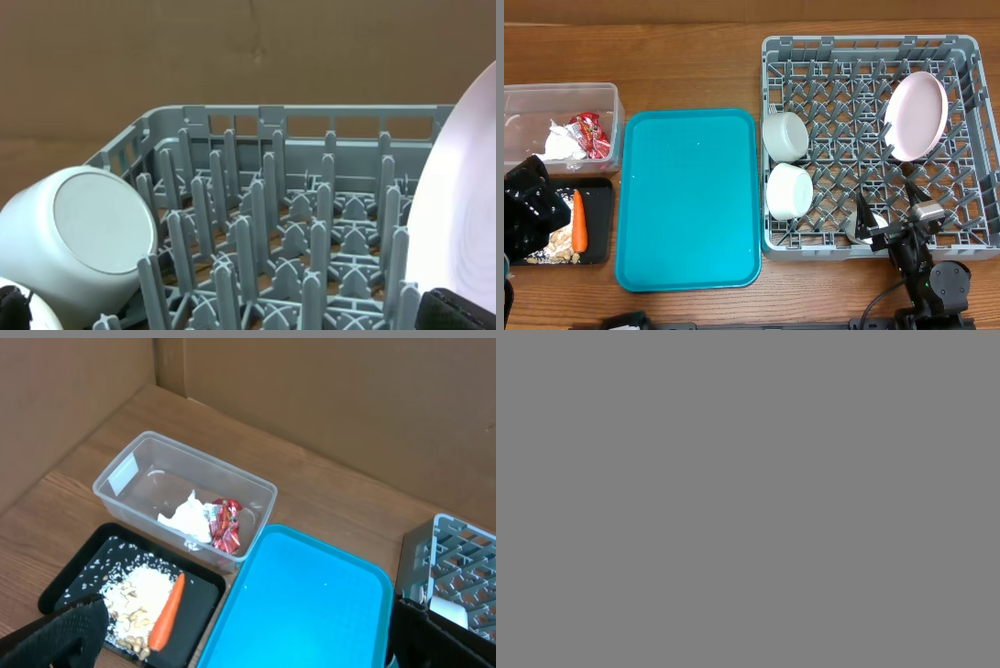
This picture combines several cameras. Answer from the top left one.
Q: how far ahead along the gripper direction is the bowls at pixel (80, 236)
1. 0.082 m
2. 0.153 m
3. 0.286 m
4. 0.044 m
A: 2.
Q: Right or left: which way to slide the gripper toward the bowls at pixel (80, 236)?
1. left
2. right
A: 1.
